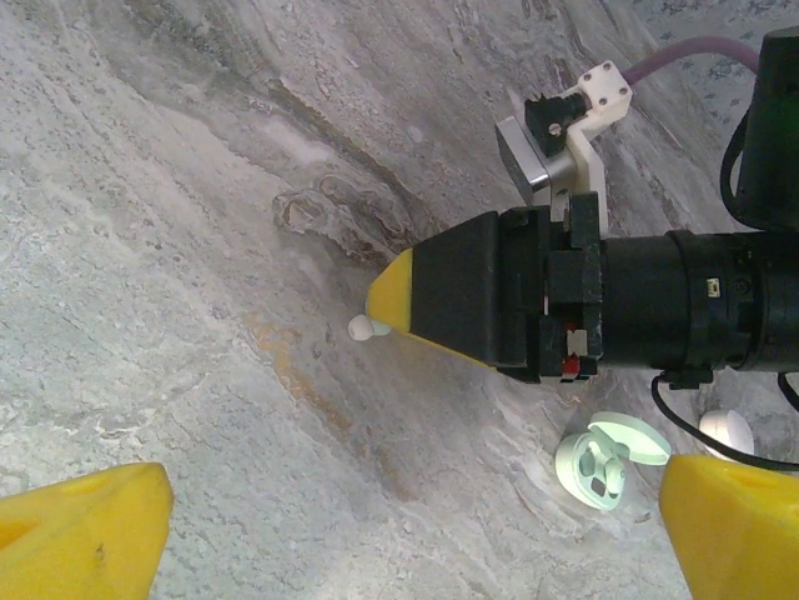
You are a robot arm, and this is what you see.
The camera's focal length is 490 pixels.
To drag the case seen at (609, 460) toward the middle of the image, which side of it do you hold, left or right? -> left
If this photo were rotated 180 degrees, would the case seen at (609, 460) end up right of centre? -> no
